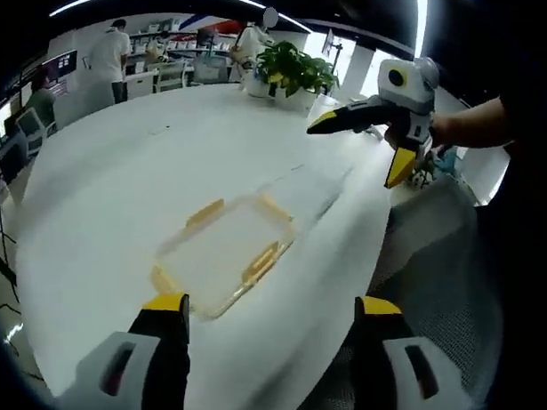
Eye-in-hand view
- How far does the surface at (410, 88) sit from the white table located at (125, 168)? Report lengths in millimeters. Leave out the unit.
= 495
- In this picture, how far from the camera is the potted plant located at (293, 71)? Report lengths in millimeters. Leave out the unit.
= 664
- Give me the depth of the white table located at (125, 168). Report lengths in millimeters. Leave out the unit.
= 293
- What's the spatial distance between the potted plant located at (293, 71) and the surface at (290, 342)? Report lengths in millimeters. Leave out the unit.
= 883
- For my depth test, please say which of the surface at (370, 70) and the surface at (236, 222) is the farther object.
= surface at (370, 70)
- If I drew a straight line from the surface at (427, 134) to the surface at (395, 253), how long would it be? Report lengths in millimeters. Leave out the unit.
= 243
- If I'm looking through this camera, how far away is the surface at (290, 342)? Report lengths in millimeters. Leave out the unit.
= 159
